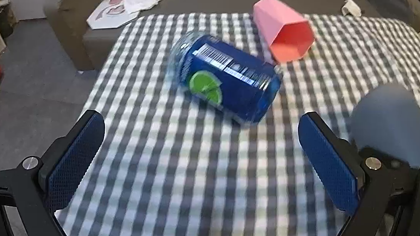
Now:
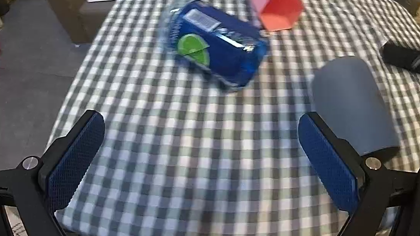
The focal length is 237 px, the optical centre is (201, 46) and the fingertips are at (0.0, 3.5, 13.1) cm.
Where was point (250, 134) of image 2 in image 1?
[265, 171]
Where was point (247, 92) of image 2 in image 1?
[261, 129]
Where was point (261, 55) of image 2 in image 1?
[274, 90]
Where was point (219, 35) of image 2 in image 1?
[232, 73]
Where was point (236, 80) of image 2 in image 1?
[250, 118]
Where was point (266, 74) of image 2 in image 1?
[279, 109]
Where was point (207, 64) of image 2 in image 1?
[220, 102]
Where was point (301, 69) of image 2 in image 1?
[314, 101]
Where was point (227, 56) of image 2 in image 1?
[240, 94]
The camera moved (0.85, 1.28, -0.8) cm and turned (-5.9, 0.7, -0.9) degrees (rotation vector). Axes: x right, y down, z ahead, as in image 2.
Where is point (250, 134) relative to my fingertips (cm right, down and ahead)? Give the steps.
Match in image 1: (265, 171)
Lens distortion: too large to triangulate
Depth by eye ≈ 21.3 cm
Right of the camera ≈ 4.7 cm
Down from the camera ≈ 8.5 cm
Offset = (right, down, depth) − fingertips = (4.7, 8.5, 21.3) − (0.0, 3.5, 13.1) = (4.7, 5.0, 8.2) cm
If I closed now, would that point be between the fingertips? no
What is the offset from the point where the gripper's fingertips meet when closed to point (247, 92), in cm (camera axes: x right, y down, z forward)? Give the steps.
Match in image 1: (261, 129)
Lens distortion: too large to triangulate
Depth by eye ≈ 24.9 cm
Right of the camera ≈ 5.0 cm
Down from the camera ≈ 5.0 cm
Offset = (right, down, depth) − fingertips = (5.0, 5.0, 24.9) − (0.0, 3.5, 13.1) = (5.0, 1.5, 11.8) cm
If I closed now, would that point be between the fingertips? no
